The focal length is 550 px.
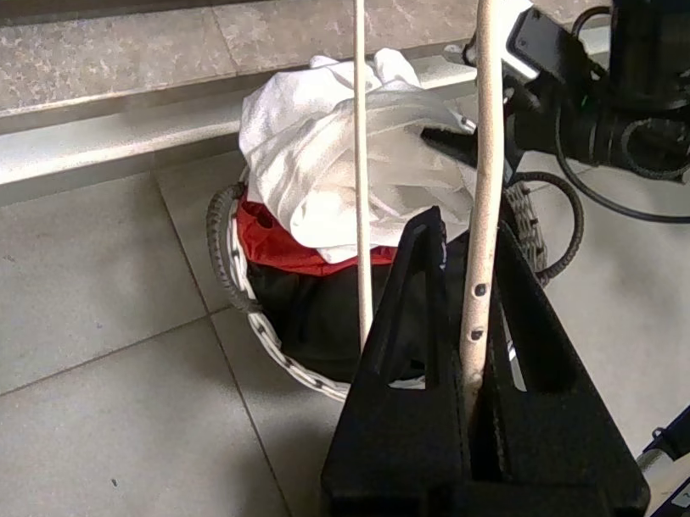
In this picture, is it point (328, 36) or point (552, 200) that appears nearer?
point (328, 36)

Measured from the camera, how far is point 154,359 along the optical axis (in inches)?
32.95

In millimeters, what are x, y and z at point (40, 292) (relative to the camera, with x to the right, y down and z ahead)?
(-416, 47, 808)

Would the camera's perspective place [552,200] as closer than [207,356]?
No

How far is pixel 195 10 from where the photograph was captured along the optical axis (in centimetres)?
66.6

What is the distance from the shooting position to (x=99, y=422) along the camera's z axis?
79.4 cm

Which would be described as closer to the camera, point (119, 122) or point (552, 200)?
point (119, 122)

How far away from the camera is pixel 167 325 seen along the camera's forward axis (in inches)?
33.68

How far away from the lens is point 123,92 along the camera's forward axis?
24.59 inches

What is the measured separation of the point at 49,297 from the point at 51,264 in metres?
0.046

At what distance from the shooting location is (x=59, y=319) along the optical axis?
0.808 meters

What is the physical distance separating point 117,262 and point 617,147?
0.725 meters

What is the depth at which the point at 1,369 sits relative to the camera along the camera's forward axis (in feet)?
2.527

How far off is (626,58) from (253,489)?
0.767m

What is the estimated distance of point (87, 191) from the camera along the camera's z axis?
86.0 centimetres

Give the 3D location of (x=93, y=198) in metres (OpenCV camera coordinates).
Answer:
(-0.370, -0.090, 0.860)

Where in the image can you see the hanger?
(485,131)

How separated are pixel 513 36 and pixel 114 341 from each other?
0.705 m
